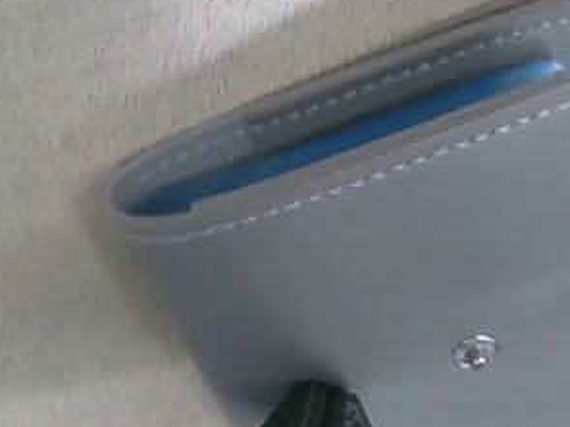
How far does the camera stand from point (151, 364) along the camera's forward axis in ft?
0.501

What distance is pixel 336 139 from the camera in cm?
12.8

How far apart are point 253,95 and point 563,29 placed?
4.9 cm

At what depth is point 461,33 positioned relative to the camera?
0.126 metres

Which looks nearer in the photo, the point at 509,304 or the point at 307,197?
the point at 307,197

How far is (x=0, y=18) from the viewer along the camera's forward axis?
0.360 feet

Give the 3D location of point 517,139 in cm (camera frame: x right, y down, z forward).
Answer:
(3.4, -1.1, 12.0)

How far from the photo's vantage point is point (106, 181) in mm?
128

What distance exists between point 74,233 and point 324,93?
0.044 m

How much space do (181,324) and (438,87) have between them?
5.5cm

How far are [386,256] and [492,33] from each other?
0.124 feet

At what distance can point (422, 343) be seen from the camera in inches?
5.59

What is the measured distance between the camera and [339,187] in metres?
0.119

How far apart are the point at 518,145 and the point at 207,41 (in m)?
0.047

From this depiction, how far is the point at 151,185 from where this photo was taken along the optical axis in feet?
0.418

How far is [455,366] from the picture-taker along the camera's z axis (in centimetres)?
14.7

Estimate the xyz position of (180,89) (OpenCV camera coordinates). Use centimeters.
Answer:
(-1.5, -1.8, 12.3)

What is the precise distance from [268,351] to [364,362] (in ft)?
0.058

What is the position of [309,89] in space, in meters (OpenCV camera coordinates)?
(0.004, -0.019, 0.127)
